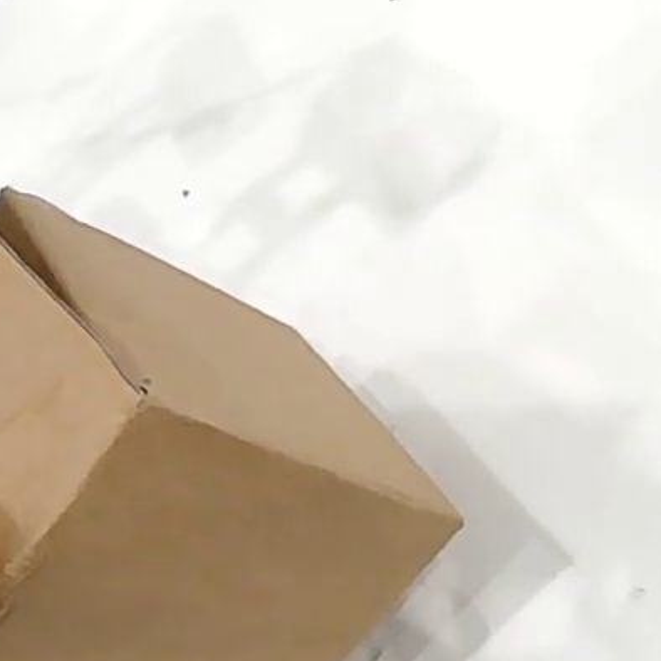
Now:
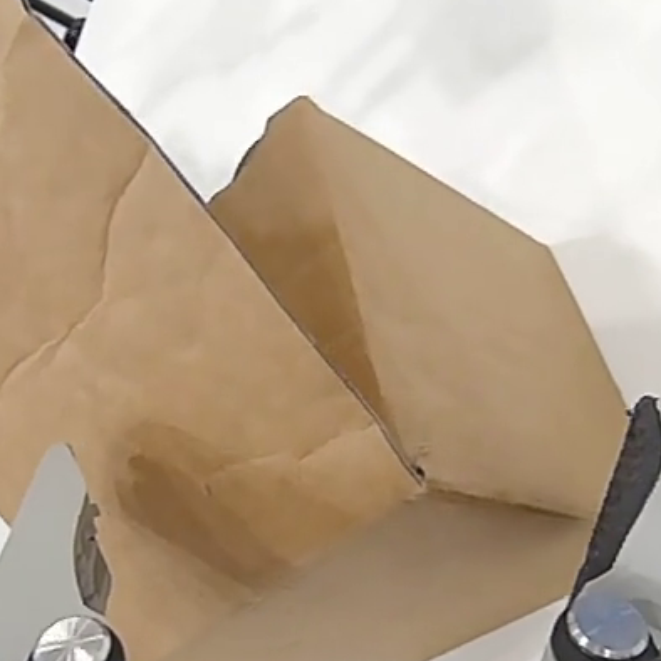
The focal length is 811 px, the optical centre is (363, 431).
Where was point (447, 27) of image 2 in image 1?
[351, 154]
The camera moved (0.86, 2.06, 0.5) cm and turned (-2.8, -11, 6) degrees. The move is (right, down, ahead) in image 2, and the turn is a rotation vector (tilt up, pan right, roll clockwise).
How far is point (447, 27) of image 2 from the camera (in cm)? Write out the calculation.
In image 1: (351, 154)
Lens distortion: too large to triangulate
Depth by eye ≈ 23.6 cm
